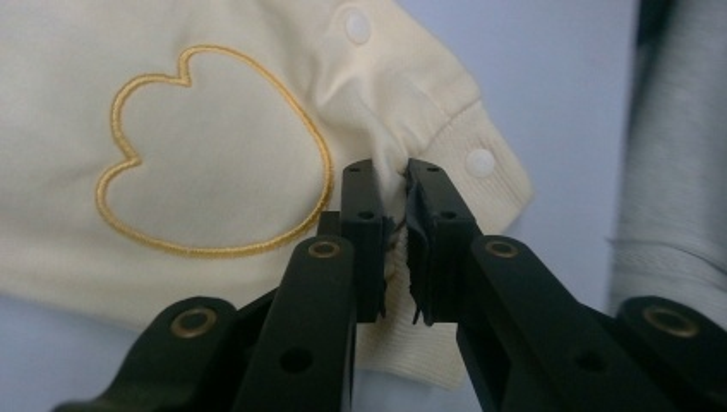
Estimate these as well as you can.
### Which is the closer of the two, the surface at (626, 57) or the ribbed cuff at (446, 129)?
the ribbed cuff at (446, 129)

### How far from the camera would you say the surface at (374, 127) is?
approximately 10.4 centimeters

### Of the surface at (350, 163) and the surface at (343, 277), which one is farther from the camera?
the surface at (350, 163)

